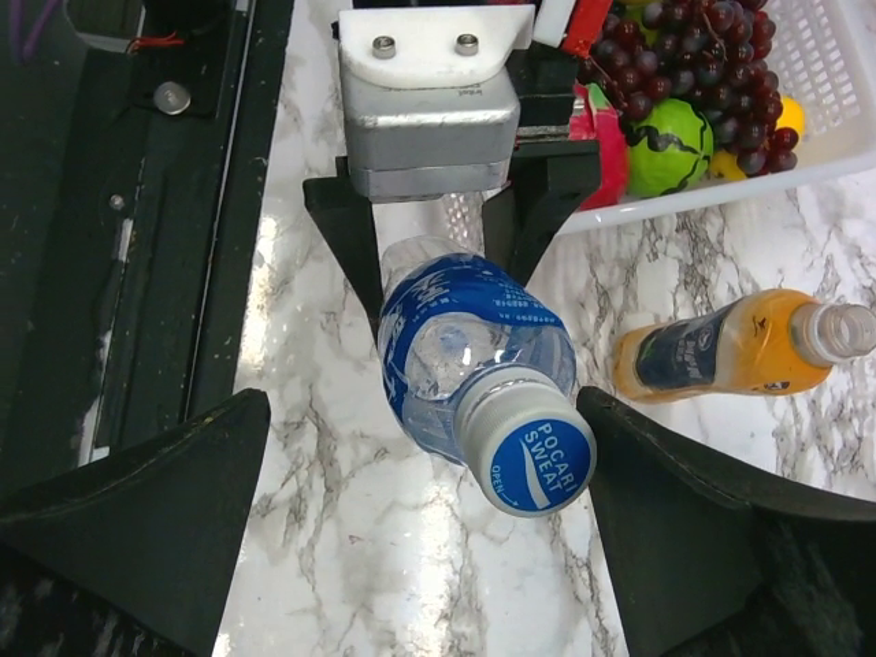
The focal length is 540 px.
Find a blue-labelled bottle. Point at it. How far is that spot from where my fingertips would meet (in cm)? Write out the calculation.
Where the fingertips would meet: at (419, 402), depth ~ 14.9 cm
Blue-labelled bottle: at (475, 356), depth ~ 15.6 cm
Ahead = object depth - fingertip depth = 15.6 - 14.9 = 0.7 cm
Right of the fingertips ~ 1.6 cm
Down from the fingertips ~ -1.2 cm
Total distance = sqrt(ahead**2 + right**2 + down**2) = sqrt(0.7**2 + 1.6**2 + (-1.2)**2) = 2.1 cm
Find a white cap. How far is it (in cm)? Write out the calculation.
Position in the image: (524, 438)
Edges: (477, 381), (569, 503)
Span in pixels = sqrt((569 - 477)**2 + (503 - 381)**2) = 153 px
Physical span ~ 3.8 cm
Distance = focal length * physical span / span in pixels = 540 * 3.8 / 153 = 13.4 cm
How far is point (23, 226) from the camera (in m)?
0.427
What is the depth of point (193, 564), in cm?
10.5
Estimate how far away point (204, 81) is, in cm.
46.3
